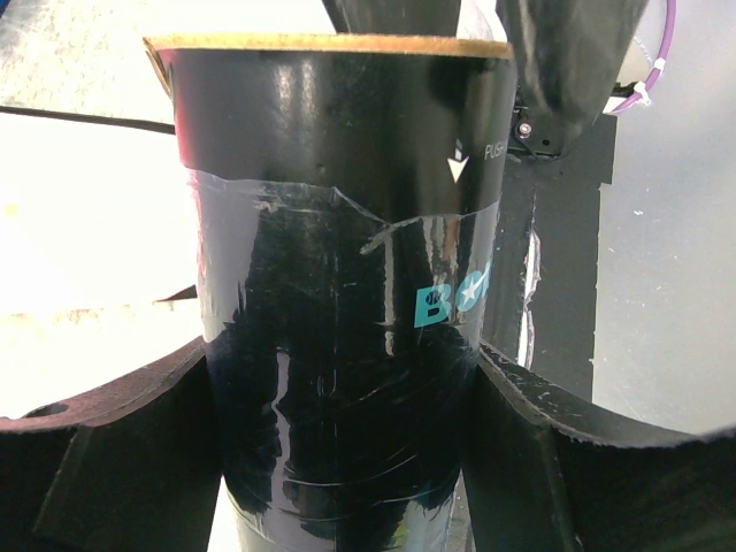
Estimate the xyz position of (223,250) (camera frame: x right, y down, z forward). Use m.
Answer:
(-0.025, -0.005, 0.078)

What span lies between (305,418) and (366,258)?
0.04 metres

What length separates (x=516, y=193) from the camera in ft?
1.22

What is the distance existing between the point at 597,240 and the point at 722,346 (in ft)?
0.39

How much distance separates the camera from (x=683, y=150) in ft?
1.23

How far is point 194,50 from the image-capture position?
6.5cm

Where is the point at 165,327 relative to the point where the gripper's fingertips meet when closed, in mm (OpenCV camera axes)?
(-157, 21, 213)

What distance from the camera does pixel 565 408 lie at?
0.261 ft

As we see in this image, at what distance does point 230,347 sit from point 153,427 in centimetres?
2.3

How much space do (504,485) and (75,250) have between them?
0.39 m

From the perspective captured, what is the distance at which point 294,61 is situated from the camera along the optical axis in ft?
0.20

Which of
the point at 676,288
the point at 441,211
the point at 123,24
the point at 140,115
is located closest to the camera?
the point at 441,211

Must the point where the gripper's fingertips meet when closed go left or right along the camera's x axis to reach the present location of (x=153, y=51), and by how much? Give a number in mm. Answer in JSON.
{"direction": "left", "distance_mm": 30}

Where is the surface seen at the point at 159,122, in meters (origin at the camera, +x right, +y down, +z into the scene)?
(-0.192, -0.145, 0.415)

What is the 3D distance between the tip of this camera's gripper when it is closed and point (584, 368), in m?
0.25

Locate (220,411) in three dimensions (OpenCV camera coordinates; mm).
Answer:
(-27, 24, 83)

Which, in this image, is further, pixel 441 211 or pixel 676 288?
pixel 676 288

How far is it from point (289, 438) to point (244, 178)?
5.1 cm

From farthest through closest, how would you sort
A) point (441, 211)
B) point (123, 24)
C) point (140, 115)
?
point (123, 24) → point (140, 115) → point (441, 211)

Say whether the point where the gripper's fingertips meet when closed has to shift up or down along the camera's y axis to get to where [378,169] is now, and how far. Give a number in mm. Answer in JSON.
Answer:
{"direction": "up", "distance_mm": 34}

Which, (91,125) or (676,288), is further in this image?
(91,125)

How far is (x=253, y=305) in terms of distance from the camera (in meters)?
0.08

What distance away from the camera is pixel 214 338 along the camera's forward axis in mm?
90

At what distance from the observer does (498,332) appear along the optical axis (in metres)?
0.34

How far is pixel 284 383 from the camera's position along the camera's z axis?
0.273ft

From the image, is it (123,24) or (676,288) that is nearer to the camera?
(676,288)

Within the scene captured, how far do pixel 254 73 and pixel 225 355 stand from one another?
5.3 cm
